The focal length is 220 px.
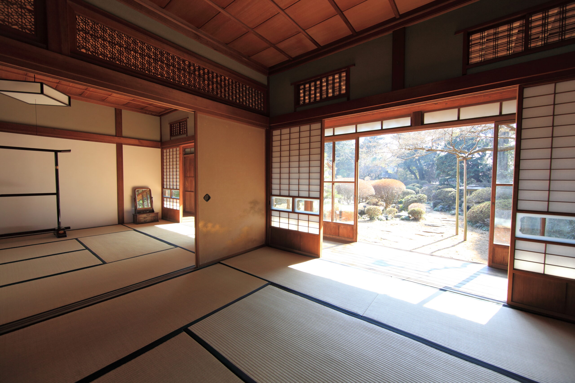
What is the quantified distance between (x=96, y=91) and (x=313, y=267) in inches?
226

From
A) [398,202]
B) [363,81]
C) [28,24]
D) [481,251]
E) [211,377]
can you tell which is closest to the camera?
[211,377]

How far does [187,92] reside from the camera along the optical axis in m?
2.84

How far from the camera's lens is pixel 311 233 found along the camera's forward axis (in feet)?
11.9

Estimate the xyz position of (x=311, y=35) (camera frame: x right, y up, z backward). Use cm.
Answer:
(32, 213, -302)

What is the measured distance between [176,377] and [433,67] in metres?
3.61

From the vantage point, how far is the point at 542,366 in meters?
1.47

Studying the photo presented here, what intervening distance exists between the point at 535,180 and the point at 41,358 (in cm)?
427

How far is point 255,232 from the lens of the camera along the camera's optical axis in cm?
391

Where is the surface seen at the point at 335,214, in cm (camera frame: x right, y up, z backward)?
(103, -48, -471)

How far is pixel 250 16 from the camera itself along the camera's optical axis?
8.64 ft

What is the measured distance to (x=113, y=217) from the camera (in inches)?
228

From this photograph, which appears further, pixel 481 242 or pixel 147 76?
pixel 481 242

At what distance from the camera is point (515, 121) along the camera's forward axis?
2.49 metres

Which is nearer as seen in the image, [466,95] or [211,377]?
[211,377]

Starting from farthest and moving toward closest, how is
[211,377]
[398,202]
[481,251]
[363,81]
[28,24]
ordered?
1. [398,202]
2. [481,251]
3. [363,81]
4. [28,24]
5. [211,377]

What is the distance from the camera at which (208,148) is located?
3111 millimetres

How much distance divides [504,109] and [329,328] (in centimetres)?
369

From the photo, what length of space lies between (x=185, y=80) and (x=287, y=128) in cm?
169

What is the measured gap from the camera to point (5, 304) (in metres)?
2.08

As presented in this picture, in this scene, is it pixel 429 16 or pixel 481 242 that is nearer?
pixel 429 16

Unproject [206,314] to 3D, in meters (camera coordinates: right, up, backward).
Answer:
(-0.74, -1.12, -2.01)

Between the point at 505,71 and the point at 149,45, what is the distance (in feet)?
12.2
